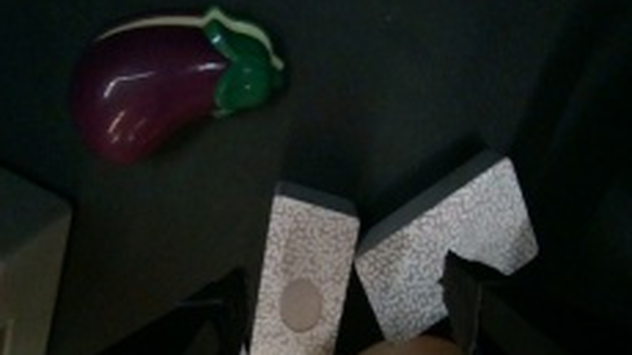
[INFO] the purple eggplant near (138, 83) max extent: 0.074 m
